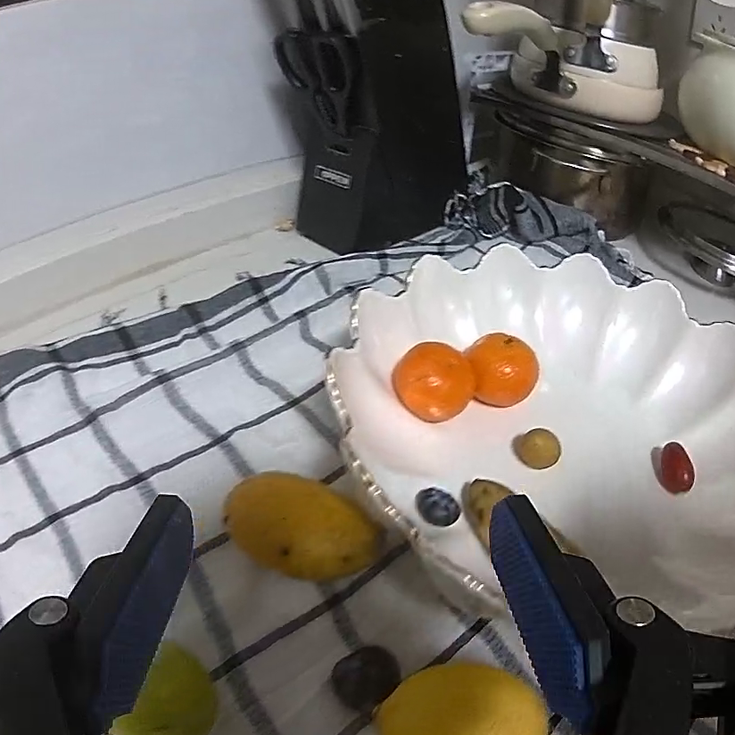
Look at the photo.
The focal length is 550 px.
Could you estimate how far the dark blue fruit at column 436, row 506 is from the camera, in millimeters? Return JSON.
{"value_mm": 258}

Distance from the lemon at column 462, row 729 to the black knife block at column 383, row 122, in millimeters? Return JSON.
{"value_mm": 406}

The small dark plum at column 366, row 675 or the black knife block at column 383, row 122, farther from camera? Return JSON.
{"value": "black knife block"}

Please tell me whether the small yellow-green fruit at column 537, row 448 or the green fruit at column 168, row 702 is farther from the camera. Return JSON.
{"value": "small yellow-green fruit"}

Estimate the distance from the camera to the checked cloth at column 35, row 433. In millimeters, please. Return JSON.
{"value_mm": 309}

